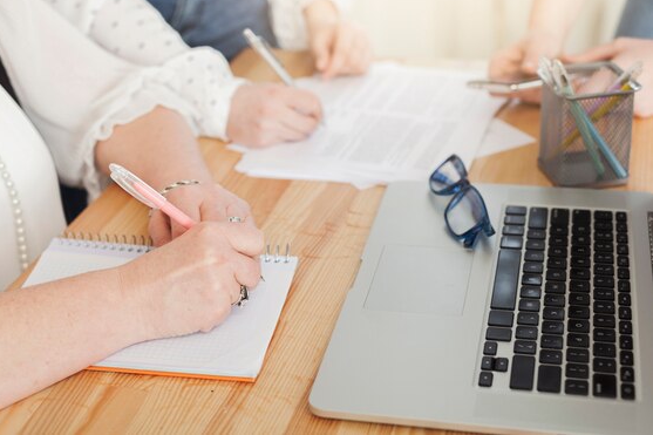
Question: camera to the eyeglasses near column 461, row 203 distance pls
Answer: 137 cm

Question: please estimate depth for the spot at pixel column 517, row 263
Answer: 125 cm

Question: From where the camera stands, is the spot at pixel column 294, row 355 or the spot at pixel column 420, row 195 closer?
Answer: the spot at pixel column 294, row 355

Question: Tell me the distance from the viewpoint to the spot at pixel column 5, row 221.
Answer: 147 cm

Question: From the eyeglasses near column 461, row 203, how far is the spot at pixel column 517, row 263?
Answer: 14 cm

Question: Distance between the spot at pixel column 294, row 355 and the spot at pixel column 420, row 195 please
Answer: 29 cm

